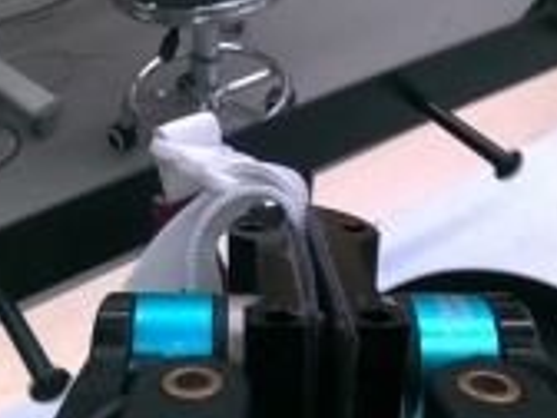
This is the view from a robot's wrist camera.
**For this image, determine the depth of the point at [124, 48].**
1.82 m

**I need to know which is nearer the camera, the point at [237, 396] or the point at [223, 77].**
the point at [237, 396]

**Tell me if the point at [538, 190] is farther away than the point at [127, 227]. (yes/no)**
yes

